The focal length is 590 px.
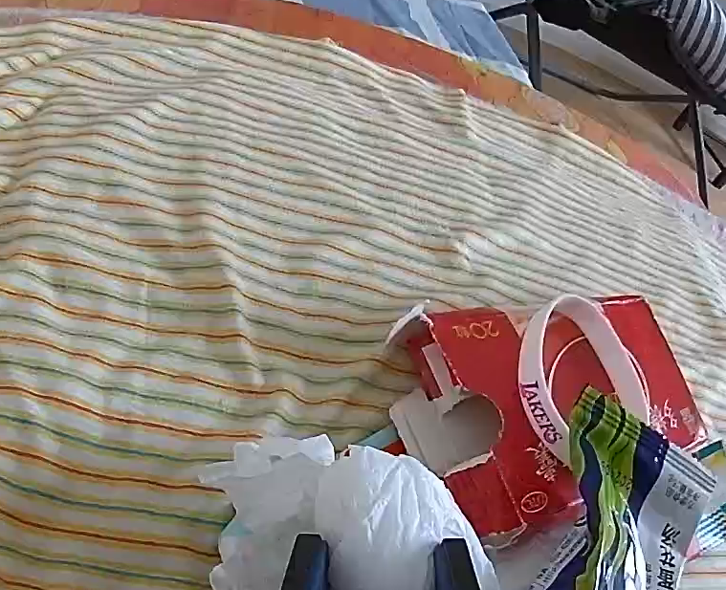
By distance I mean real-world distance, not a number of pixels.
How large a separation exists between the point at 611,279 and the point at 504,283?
8.8 cm

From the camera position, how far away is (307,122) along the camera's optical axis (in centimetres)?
28.7

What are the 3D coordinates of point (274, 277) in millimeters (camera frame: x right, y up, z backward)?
(-32, 7, -213)

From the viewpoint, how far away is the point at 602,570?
135mm

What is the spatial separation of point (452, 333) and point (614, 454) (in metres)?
0.068

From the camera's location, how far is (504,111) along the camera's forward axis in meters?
0.385

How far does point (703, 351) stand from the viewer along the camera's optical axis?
0.307 m

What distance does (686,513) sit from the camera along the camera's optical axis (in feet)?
0.550

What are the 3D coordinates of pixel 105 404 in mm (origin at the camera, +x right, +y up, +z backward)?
(-76, -30, -160)

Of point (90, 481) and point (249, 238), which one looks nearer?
point (90, 481)

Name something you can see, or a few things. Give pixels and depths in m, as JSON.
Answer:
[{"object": "crumpled white plastic wad", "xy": [375, 539], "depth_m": 0.107}, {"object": "torn red cardboard box", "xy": [481, 352], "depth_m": 0.198}]

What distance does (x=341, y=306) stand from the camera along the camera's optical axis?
216 millimetres

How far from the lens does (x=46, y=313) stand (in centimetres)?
17.0

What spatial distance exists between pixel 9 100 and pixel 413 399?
224 millimetres

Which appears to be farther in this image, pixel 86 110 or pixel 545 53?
pixel 545 53

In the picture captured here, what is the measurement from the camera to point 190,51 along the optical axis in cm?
29.2

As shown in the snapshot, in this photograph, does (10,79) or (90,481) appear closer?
(90,481)

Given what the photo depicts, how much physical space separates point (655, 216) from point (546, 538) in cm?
30.4
